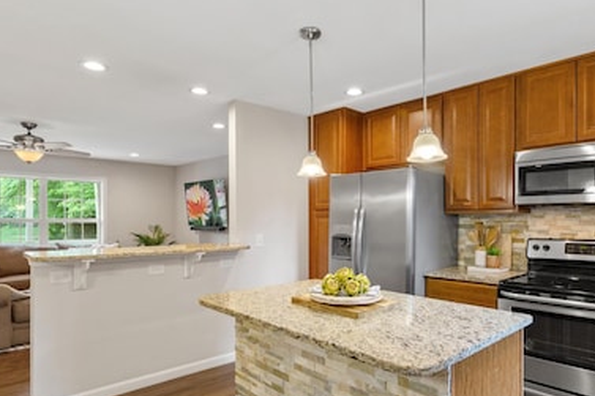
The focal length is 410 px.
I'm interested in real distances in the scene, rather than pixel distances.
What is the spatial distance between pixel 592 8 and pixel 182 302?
3396 millimetres

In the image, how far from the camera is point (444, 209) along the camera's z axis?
332cm

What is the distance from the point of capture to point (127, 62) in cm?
296

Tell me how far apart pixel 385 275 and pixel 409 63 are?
1.56m

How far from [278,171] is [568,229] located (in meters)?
2.47

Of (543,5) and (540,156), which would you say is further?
(540,156)

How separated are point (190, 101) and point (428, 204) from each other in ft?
7.56

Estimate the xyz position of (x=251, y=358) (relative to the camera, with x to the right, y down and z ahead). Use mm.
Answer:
(-232, 853, 2120)

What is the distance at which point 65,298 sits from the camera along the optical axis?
293cm

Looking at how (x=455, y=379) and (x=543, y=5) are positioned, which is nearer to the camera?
(x=455, y=379)

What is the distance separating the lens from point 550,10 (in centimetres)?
207

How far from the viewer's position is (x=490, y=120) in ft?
10.1

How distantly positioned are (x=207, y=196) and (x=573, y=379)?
6.25m

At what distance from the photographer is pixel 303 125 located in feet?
13.7

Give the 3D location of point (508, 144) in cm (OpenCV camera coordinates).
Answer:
(158, -39, 295)

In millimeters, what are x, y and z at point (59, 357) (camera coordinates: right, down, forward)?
(-1628, 1110, 2883)

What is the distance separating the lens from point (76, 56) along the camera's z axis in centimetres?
288

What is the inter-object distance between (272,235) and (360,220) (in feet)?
3.16

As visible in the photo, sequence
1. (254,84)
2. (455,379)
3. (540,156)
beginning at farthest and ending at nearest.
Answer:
(254,84) > (540,156) > (455,379)

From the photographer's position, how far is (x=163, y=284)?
11.1 ft

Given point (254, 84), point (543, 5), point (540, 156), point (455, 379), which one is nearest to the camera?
point (455, 379)

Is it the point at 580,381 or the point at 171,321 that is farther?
the point at 171,321

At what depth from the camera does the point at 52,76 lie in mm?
3288
